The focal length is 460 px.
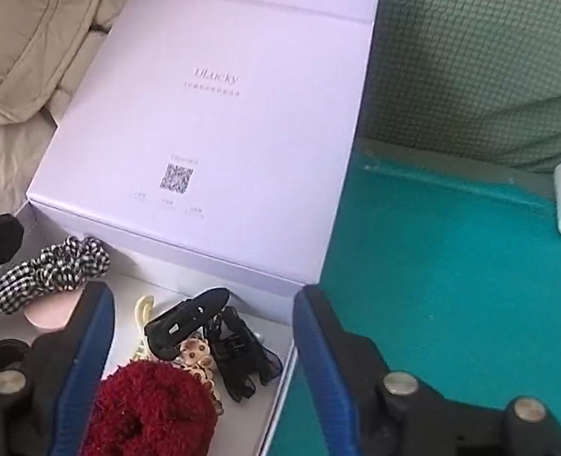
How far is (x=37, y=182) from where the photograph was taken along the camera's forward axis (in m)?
0.314

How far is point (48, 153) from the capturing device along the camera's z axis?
322 mm

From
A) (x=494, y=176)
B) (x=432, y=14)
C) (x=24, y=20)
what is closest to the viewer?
(x=24, y=20)

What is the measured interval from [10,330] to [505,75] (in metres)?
0.525

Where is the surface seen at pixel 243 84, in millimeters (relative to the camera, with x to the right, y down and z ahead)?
(-27, -109, 338)

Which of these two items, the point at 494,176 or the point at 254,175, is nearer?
the point at 254,175

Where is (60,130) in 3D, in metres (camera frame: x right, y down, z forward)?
(-0.173, -0.075, 0.327)

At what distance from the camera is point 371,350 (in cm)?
9.7

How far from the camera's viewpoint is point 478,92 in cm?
45.6

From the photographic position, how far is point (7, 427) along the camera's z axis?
0.064 meters

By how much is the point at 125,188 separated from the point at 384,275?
8.60 inches

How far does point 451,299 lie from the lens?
365 millimetres

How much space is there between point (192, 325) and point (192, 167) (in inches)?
4.34

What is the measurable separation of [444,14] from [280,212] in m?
0.271

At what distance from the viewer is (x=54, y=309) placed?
29.1cm

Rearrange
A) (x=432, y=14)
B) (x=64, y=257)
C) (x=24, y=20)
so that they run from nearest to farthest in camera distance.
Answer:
(x=64, y=257)
(x=24, y=20)
(x=432, y=14)

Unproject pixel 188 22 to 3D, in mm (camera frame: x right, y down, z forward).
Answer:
(-76, -176, 359)

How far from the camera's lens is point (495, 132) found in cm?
49.0

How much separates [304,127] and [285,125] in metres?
0.014

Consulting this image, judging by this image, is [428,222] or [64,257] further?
[428,222]

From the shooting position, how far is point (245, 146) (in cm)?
32.2

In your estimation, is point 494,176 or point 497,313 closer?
point 497,313

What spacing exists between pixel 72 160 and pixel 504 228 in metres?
0.399
